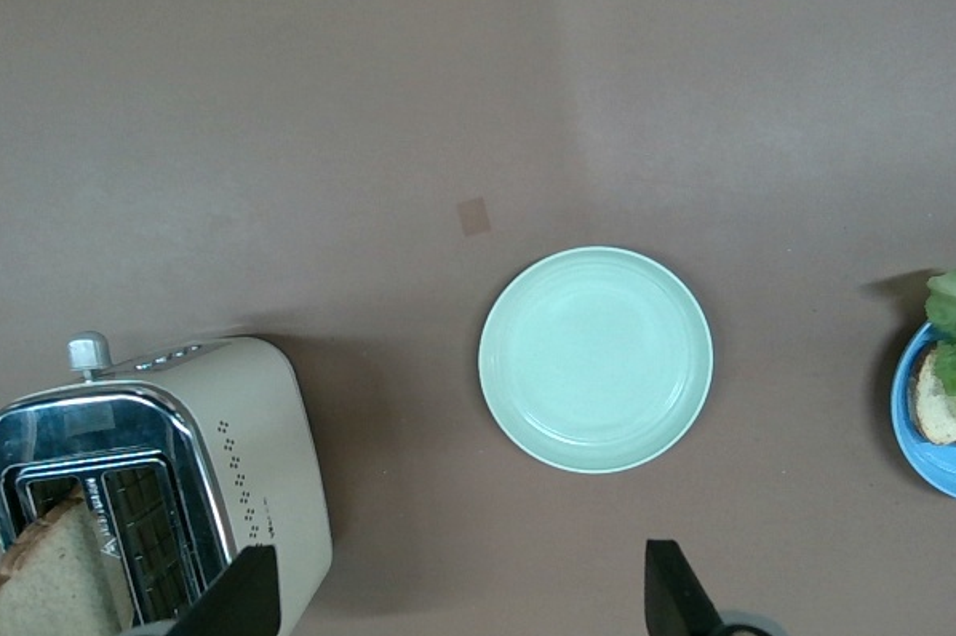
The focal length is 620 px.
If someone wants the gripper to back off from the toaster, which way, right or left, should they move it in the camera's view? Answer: right
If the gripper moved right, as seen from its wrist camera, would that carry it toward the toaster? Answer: no
